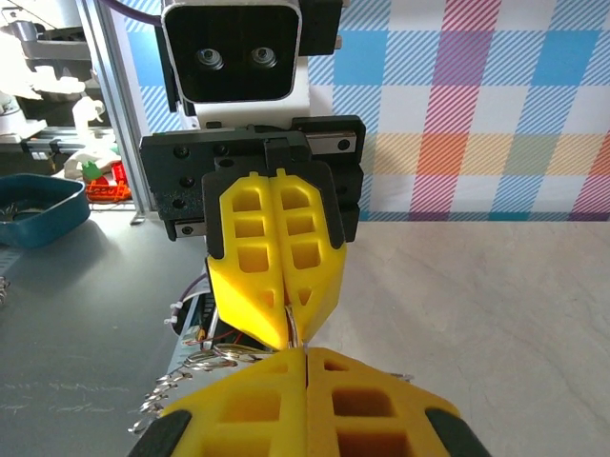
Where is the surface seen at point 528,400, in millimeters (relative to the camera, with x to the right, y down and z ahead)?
(263, 197, 428)

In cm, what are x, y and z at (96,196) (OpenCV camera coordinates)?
(-44.6, -7.3, 81.5)

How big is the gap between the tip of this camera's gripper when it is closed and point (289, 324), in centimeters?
3.3

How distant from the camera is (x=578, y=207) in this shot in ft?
2.608

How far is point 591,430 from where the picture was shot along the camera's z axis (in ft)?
1.310

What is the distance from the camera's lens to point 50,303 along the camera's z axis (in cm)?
55.8

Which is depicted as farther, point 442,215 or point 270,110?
point 442,215

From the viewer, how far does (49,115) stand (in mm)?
1155

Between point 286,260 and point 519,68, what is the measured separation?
704mm

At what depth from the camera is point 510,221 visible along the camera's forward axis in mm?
746

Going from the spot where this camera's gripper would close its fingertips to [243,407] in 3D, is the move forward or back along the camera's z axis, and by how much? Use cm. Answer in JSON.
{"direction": "back", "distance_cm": 2.1}

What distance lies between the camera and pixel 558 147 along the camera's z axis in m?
0.720

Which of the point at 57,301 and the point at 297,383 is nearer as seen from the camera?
the point at 297,383

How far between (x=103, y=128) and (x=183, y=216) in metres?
1.131

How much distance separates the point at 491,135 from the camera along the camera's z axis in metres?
0.709

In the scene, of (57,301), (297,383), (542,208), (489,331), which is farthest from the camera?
(542,208)

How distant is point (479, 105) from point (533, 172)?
0.197 metres

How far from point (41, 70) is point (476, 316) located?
1169mm

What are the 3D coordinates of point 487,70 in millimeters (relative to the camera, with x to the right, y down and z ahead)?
(325, -277, 645)

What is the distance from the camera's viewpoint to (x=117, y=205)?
2.635ft

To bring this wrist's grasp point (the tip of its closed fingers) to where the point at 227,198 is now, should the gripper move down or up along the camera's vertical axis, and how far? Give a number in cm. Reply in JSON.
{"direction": "up", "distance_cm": 4.7}

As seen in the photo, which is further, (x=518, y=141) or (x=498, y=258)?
(x=518, y=141)

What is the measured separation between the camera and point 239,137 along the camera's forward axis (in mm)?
159

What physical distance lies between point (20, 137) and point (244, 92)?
4.016ft

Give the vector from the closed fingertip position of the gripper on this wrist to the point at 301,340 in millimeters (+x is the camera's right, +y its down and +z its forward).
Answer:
(-1, 2, 32)

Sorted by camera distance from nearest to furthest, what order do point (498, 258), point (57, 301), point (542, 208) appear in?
point (57, 301) → point (498, 258) → point (542, 208)

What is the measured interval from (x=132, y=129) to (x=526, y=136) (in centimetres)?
74.5
